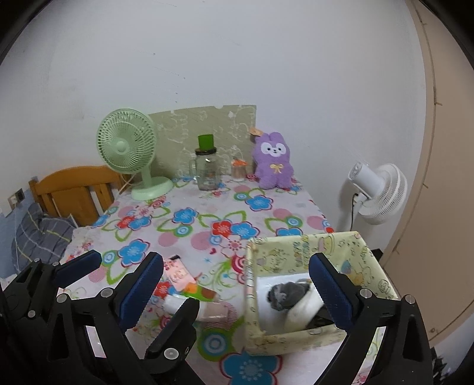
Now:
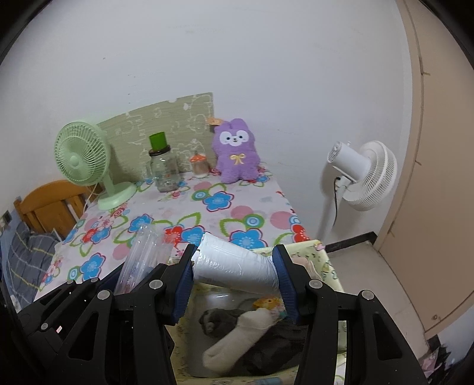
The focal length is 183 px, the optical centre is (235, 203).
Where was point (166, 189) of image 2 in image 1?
[206, 188]
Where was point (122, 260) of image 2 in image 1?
[171, 247]
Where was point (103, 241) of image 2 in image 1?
[143, 228]
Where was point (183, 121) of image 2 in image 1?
[226, 127]
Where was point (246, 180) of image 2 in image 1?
[281, 188]
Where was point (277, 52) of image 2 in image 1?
[315, 77]
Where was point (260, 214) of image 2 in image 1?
[298, 217]
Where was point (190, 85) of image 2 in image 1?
[237, 95]
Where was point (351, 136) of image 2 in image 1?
[368, 158]
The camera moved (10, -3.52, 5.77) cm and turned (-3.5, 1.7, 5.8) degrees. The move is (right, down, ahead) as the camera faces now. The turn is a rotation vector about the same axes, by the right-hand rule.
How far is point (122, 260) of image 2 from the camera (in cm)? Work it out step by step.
In image 1: (171, 247)
Lens distortion: too large to triangulate
Estimated depth ≈ 33.4 cm
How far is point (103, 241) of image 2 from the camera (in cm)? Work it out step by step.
In image 1: (143, 228)
Lens distortion: too large to triangulate
Estimated depth ≈ 38.9 cm
